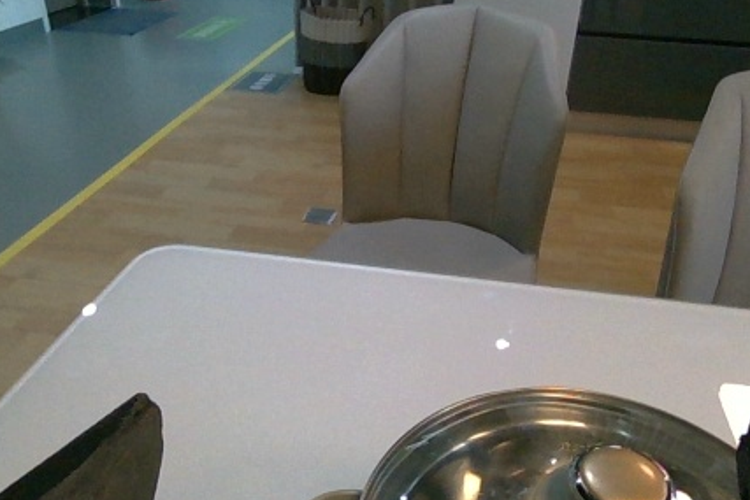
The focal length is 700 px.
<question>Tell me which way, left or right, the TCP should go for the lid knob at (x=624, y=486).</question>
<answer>Right.</answer>
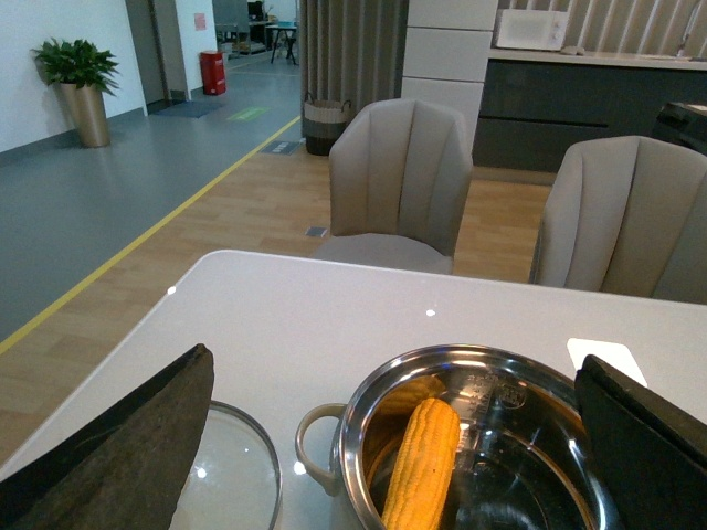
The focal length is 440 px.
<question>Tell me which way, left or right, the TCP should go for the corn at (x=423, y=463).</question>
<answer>Right.</answer>
